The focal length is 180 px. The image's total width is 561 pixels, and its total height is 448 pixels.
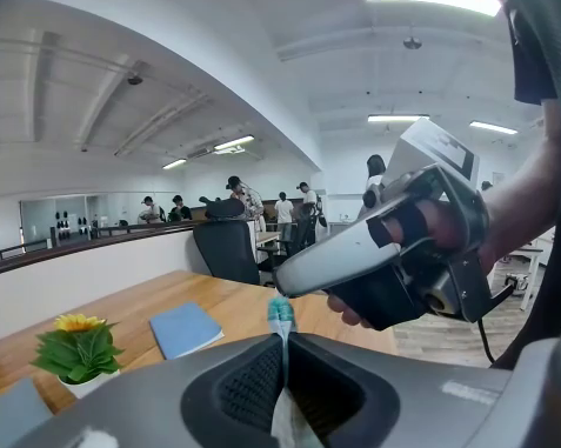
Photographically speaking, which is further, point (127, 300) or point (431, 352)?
point (431, 352)

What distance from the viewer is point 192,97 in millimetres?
2902

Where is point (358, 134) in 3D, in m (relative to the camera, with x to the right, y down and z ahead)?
(1.937, -2.314, 4.111)

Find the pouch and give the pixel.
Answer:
(291,441)

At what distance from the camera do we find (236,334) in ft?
1.27

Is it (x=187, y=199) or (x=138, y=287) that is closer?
(x=138, y=287)

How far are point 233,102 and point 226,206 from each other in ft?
3.84

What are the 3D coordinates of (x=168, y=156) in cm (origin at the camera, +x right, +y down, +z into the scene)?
(-383.2, -238.9, 548.8)

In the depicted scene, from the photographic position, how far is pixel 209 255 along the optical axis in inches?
38.32

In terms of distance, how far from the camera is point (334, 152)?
436.8cm

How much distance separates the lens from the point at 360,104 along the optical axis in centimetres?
321.9

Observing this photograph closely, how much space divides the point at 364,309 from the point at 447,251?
7.7 centimetres

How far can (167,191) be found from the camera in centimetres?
556.7

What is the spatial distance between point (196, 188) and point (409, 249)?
6258 millimetres

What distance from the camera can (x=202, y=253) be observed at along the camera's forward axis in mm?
931

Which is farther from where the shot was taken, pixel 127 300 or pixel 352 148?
pixel 352 148

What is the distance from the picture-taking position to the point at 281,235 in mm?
2582

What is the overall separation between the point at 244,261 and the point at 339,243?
1202 millimetres
